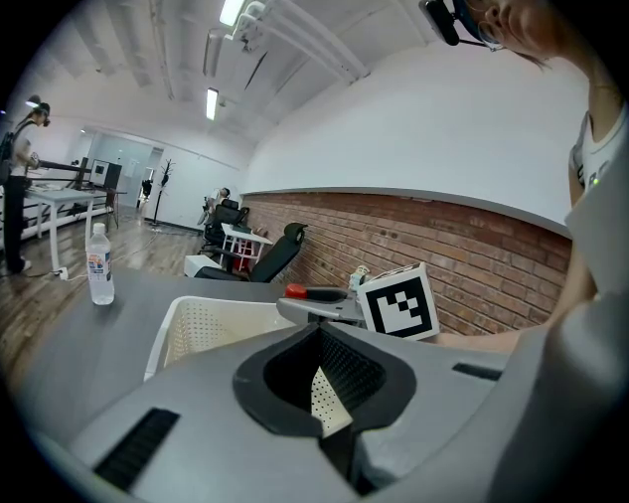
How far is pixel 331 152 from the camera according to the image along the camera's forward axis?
1145mm

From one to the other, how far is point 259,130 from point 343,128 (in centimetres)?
336.2

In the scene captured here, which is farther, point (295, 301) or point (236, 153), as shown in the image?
point (236, 153)

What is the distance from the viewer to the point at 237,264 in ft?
8.146

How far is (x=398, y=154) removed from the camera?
2.284 feet

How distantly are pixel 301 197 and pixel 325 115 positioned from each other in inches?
39.07

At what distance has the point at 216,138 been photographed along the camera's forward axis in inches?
124.92

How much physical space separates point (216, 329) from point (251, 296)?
0.986 feet

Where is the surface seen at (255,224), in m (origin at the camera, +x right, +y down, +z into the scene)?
(-1.084, -0.505, 2.655)

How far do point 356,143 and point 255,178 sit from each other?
2545 mm

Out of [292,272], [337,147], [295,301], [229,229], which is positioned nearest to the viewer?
[295,301]

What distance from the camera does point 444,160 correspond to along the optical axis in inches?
20.16

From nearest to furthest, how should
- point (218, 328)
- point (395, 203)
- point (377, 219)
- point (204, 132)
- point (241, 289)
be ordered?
point (218, 328) → point (241, 289) → point (395, 203) → point (377, 219) → point (204, 132)

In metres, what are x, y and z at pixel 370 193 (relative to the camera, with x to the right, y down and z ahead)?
(0.368, -0.385, 0.923)

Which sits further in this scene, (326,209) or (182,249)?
(182,249)

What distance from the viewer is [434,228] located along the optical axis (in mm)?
643

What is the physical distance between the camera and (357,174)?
905 mm

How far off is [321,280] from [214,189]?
14.126 ft

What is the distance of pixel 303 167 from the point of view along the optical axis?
1.443m

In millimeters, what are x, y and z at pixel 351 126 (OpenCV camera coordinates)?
(304, -1035, 1013)

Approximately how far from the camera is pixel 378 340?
2.91 inches

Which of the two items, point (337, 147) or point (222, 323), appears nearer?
point (222, 323)

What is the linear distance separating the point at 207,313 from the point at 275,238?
1.722 metres
